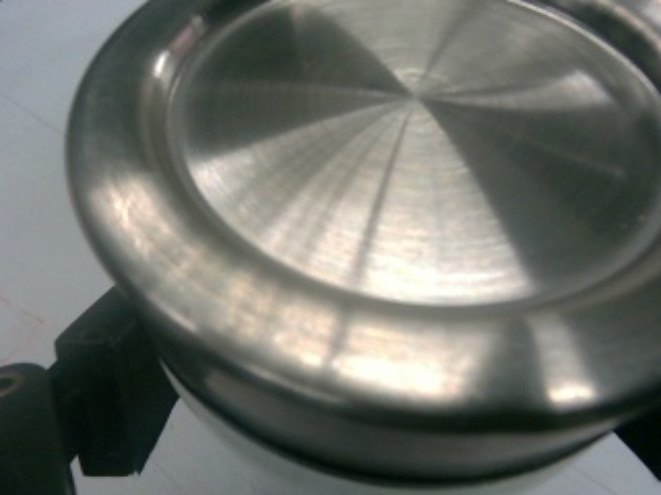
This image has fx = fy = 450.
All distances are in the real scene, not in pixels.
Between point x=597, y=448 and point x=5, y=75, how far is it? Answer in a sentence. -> Between point x=5, y=75 and point x=597, y=448, the distance is 46.8 cm.
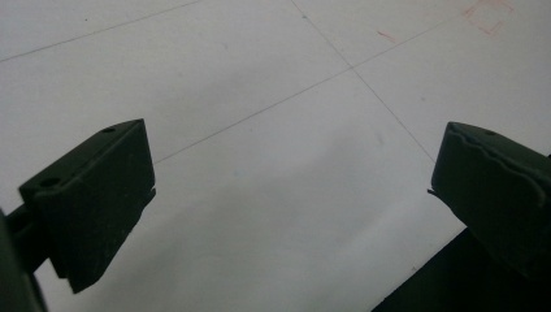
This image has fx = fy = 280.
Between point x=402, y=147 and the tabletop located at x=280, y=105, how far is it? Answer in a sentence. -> Between the tabletop located at x=280, y=105 and point x=402, y=147, the distance is 7.2 cm.
